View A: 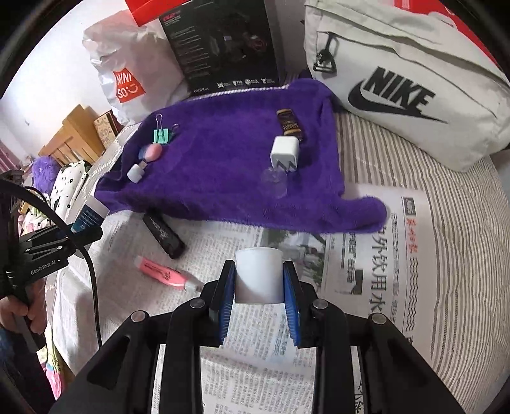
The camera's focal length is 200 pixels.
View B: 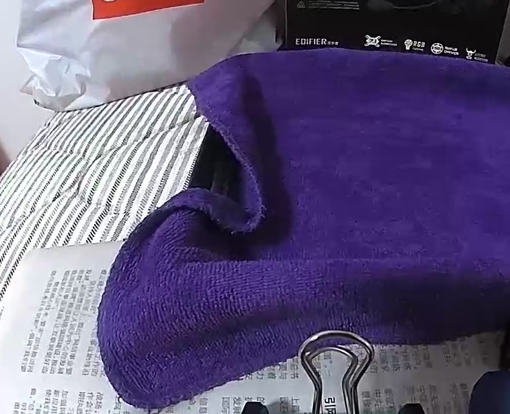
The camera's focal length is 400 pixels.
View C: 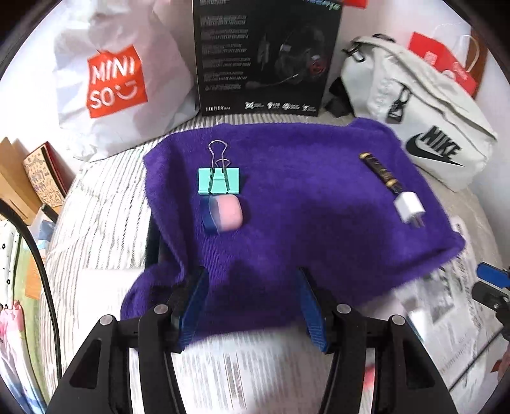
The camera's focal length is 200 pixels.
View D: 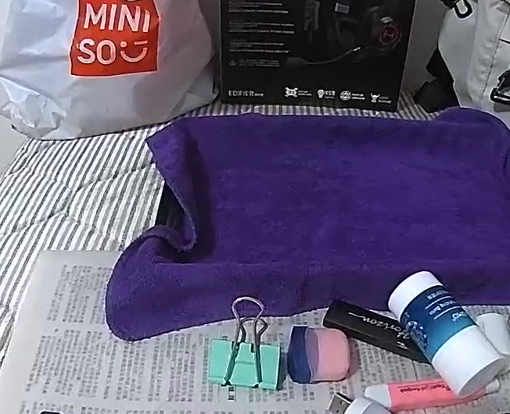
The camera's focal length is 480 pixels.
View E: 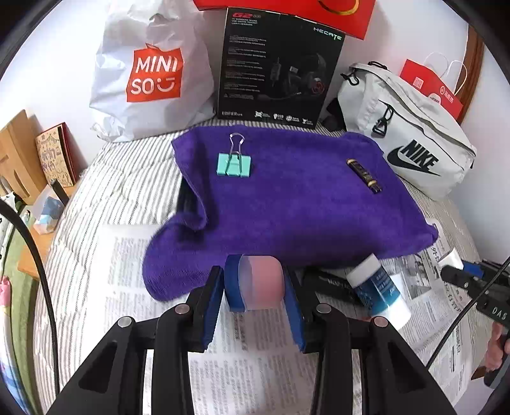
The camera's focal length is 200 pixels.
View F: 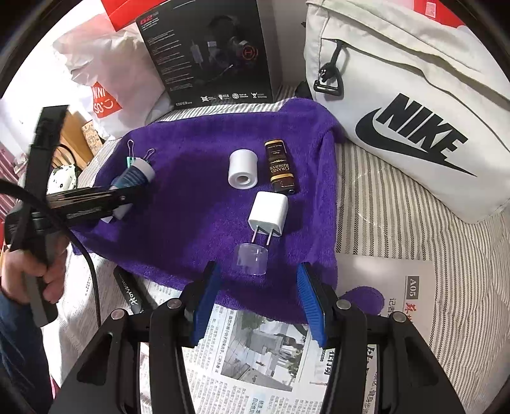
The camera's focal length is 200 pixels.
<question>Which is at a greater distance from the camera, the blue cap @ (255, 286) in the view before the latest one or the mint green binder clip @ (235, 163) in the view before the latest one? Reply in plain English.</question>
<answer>The mint green binder clip is further away.</answer>
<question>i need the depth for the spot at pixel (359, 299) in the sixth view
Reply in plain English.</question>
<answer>Estimated at 0.111 metres.</answer>
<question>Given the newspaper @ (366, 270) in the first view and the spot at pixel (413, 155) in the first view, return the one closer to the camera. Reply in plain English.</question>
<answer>It looks like the newspaper @ (366, 270) in the first view is nearer.</answer>
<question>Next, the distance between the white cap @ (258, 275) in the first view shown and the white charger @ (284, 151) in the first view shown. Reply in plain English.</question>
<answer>Somewhere around 0.137 metres.</answer>
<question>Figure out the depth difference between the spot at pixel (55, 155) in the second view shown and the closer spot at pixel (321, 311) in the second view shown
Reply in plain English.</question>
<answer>By about 0.171 metres.</answer>
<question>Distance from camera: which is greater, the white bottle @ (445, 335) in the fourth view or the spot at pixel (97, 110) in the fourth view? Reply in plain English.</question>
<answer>The spot at pixel (97, 110) in the fourth view is more distant.</answer>
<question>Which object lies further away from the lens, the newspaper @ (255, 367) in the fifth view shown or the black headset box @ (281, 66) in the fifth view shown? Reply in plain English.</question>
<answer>The black headset box.</answer>
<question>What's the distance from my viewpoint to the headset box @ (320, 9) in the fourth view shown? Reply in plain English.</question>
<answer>Depth: 0.487 metres.</answer>
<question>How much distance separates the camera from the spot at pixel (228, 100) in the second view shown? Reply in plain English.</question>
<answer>Close to 0.215 metres.</answer>
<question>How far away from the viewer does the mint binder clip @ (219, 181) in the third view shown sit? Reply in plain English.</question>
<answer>Looks like 0.193 metres.</answer>
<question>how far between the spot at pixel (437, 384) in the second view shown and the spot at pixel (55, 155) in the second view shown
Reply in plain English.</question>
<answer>Around 0.300 metres.</answer>
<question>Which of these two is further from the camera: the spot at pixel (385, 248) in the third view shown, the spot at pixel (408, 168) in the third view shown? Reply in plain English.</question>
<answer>It would be the spot at pixel (408, 168) in the third view shown.</answer>
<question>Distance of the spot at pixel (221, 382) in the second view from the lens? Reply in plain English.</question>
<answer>The camera is 0.126 metres from the spot at pixel (221, 382) in the second view.</answer>
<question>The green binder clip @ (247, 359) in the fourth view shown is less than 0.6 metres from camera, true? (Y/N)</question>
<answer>Y</answer>
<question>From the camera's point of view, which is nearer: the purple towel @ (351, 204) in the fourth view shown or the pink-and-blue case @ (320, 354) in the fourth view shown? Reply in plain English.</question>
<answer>Pretty sure it's the pink-and-blue case.</answer>
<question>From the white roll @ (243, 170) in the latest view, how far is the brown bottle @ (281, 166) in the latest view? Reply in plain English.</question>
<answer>My estimate is 0.042 metres.</answer>
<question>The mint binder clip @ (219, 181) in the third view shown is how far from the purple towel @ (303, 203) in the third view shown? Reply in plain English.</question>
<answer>approx 0.088 metres</answer>
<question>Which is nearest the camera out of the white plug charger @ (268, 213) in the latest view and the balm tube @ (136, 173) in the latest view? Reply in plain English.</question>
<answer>The white plug charger, it seems.</answer>
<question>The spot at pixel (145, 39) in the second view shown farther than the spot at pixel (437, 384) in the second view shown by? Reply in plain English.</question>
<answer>Close to 0.179 metres.</answer>
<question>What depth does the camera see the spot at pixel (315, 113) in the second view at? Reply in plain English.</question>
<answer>Approximately 0.256 metres.</answer>
